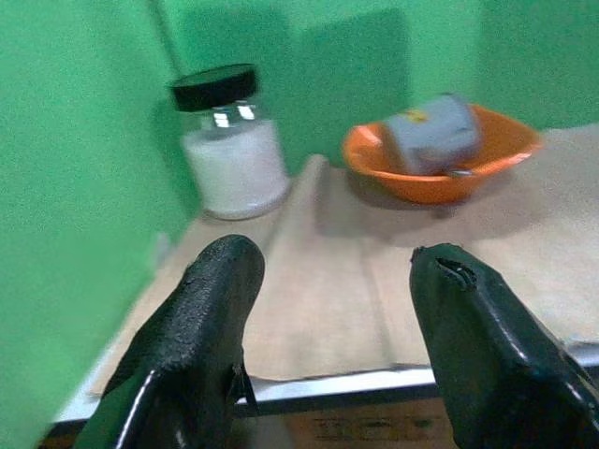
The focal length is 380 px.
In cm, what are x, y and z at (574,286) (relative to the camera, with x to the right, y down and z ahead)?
(18.7, 4.3, 26.1)

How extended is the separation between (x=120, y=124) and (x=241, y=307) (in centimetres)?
33.6

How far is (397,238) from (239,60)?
28.4 cm

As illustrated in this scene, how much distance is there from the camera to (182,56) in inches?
17.88

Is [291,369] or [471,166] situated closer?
[291,369]

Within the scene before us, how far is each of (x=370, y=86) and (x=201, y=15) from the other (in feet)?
0.692

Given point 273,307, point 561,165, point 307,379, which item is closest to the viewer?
point 307,379

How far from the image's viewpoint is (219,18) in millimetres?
431

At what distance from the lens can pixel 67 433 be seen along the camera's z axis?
0.256 metres

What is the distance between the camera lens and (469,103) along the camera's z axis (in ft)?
1.510

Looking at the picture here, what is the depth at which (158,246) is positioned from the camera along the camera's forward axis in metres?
0.397

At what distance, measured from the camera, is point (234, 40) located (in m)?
0.443

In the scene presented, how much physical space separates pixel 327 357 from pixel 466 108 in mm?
284

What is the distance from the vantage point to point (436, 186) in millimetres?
344

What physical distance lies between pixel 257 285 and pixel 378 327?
0.187m

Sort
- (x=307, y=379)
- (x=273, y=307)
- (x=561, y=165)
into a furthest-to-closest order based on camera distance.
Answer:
(x=561, y=165) > (x=273, y=307) > (x=307, y=379)

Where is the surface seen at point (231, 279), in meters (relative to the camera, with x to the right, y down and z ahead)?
(-0.014, 0.011, 0.077)

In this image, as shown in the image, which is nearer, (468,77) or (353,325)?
(353,325)

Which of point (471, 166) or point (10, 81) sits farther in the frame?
point (471, 166)

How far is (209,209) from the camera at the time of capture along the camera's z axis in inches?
17.92

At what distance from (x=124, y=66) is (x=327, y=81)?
22.3cm

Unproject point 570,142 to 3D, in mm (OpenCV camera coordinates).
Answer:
(301, -92, 425)

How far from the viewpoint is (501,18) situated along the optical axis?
0.413 meters
